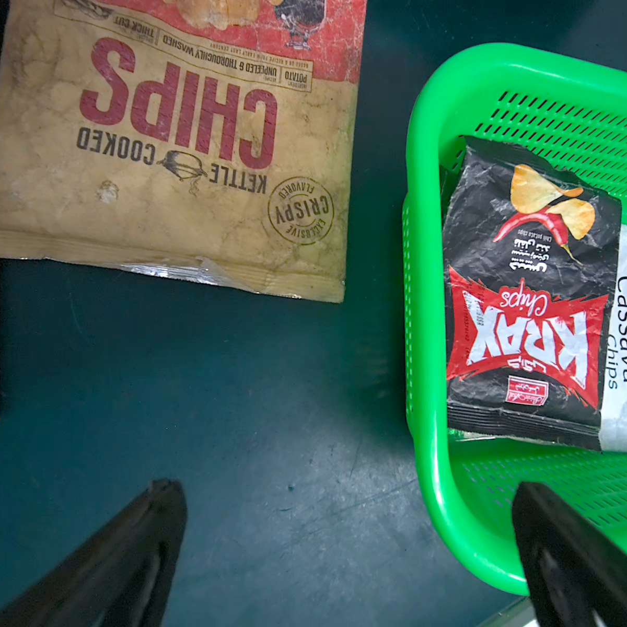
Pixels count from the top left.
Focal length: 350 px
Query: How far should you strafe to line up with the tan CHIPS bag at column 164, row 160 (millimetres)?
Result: 112 millimetres left.
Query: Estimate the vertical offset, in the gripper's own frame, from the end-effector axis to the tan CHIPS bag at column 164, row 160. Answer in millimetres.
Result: 65 millimetres up.
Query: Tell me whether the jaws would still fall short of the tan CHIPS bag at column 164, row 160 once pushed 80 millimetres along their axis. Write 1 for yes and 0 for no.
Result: 1
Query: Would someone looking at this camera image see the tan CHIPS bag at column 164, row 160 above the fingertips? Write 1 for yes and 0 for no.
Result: 1.
